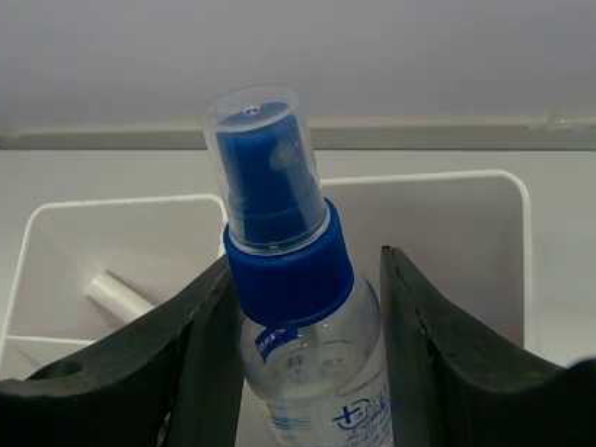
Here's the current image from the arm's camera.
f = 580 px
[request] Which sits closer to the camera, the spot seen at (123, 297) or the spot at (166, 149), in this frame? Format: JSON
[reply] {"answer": "spot seen at (123, 297)"}
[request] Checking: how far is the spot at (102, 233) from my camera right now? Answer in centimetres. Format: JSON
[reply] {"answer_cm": 23.9}
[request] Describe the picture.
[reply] Dark gripper fingers hold a clear spray bottle with a blue top above white compartments on a pale surface.
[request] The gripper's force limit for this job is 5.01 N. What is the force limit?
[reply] 5.01 N
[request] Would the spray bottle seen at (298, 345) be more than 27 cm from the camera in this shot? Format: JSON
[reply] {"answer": false}
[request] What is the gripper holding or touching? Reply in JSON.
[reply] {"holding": "spray bottle"}
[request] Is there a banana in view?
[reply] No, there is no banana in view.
